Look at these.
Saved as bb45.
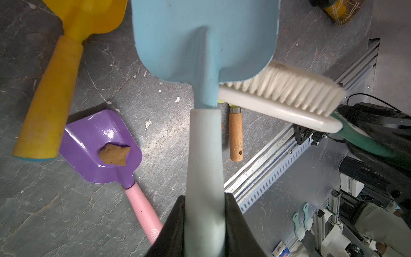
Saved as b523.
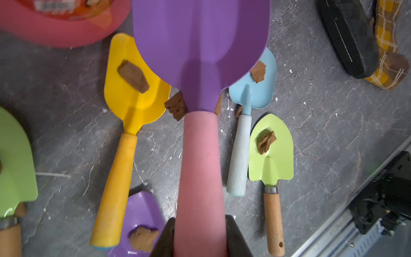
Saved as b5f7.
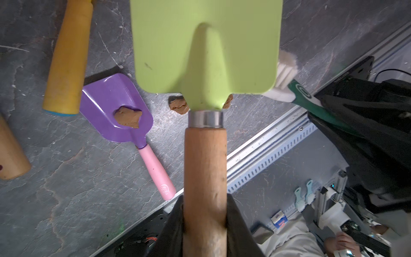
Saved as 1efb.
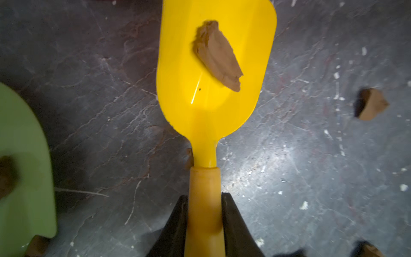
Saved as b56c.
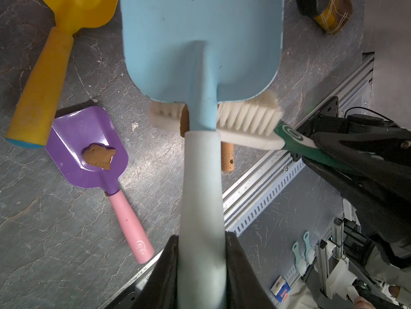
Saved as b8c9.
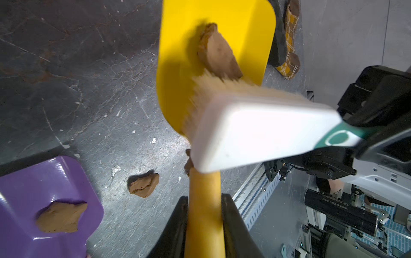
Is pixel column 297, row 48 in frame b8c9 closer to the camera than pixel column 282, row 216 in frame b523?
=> no
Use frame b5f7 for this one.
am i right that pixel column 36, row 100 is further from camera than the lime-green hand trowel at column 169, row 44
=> yes
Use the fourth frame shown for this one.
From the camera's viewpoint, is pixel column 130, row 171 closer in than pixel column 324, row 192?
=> yes
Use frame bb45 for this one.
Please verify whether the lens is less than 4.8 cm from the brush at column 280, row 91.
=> no
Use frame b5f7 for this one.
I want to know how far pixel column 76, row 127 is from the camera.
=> 18.7 cm
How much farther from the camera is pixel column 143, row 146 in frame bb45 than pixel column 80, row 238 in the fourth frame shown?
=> 10.2 cm
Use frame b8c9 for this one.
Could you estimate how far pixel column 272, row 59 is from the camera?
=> 33.1 cm
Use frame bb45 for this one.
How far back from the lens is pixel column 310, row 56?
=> 31.4 cm
